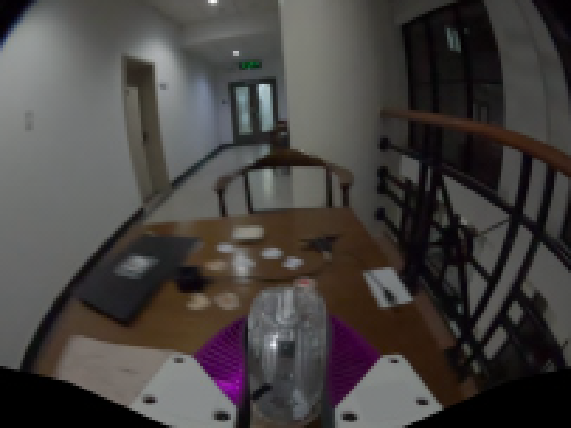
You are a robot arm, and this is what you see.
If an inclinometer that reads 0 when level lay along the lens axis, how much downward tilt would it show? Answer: 24 deg
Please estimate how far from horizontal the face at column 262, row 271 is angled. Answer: 0 deg
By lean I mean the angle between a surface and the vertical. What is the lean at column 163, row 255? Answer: 89 deg
